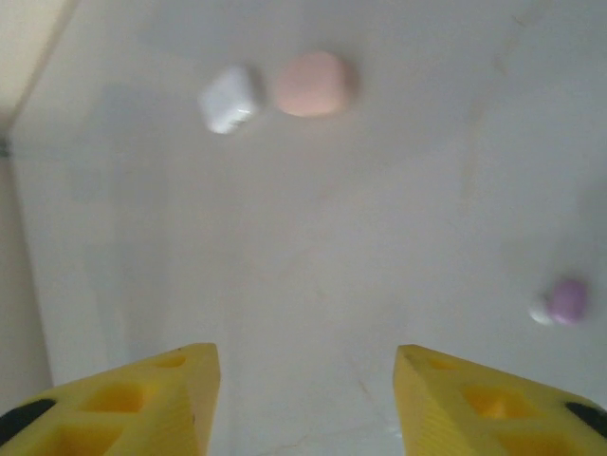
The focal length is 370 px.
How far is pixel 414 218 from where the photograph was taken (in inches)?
9.49

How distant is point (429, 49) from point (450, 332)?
17.6 cm

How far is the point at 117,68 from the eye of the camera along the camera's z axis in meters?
0.474

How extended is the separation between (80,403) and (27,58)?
0.784 m

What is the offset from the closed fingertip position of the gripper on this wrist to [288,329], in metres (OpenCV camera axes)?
(-0.012, 0.051, 0.220)

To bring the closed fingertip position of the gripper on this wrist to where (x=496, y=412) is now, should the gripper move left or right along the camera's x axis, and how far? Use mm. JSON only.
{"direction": "right", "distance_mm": 36}

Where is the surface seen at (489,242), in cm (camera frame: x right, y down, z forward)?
(10.9, 0.8, 21.4)

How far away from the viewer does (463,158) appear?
0.725 feet

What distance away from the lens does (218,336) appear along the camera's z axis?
0.372 m

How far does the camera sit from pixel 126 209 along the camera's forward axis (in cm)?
47.5

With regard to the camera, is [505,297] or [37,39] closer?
[505,297]

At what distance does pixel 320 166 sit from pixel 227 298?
0.162 meters

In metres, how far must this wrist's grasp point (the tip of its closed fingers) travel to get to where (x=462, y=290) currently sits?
0.162

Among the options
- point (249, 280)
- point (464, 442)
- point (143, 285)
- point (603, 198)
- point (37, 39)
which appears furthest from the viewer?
point (37, 39)

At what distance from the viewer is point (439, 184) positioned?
23.0cm

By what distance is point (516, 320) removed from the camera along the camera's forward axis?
0.207 meters

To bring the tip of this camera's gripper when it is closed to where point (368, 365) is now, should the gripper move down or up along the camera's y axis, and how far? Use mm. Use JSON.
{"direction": "down", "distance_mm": 65}

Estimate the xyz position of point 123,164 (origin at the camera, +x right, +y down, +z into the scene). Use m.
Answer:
(-0.228, -0.081, 0.475)

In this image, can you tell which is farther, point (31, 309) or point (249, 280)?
point (31, 309)

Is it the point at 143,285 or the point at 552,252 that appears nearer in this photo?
the point at 552,252

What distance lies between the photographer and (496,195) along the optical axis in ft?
0.691

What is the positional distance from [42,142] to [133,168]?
1.084 feet

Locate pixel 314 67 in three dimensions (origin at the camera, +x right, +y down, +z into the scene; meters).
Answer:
(0.009, -0.109, 0.252)

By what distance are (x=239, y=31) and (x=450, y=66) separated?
7.81 inches

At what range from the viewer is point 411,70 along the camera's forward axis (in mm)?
238

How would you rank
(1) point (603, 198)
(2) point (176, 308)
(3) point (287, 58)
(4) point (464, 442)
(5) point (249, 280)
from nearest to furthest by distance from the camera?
1. (4) point (464, 442)
2. (1) point (603, 198)
3. (3) point (287, 58)
4. (5) point (249, 280)
5. (2) point (176, 308)

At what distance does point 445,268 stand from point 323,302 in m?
0.098
